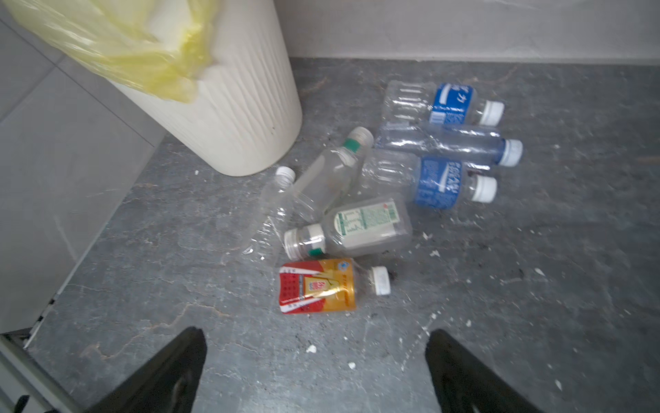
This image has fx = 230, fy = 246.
Query: More than 0.02 meters wide: is that true of the green-and-white label located at column 365, row 224?
Result: Yep
Query: So how long's the green-and-white label located at column 365, row 224?
Result: 0.076 meters
Query: What's the z-distance of the green-and-white label located at column 365, row 224 from the camera?
Result: 0.281 meters
